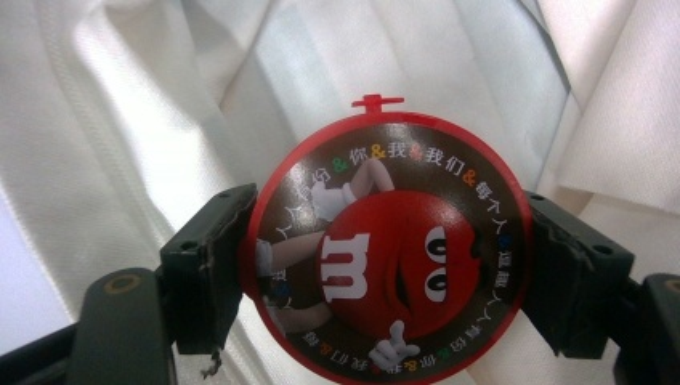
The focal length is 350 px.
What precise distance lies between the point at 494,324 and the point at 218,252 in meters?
0.07

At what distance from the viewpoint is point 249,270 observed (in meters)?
0.08

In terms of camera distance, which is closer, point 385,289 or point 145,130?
point 385,289

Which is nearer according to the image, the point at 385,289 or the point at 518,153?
the point at 385,289

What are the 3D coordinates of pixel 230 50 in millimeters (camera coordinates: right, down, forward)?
(-47, -62, 150)

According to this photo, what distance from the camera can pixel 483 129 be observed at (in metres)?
0.17

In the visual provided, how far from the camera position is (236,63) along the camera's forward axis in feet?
0.51

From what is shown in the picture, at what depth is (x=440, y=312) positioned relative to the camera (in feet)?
0.27

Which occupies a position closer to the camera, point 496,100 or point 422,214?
point 422,214

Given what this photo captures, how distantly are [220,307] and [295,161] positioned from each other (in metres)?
0.04

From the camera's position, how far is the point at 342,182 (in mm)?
76

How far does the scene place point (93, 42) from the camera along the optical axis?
9.7 centimetres

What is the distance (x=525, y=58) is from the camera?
17.1 centimetres

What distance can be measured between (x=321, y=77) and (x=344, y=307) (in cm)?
11.7

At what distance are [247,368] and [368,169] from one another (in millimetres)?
88

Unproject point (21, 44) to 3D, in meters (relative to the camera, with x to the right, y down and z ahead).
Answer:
(-0.082, -0.039, 0.090)

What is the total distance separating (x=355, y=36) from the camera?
0.16m
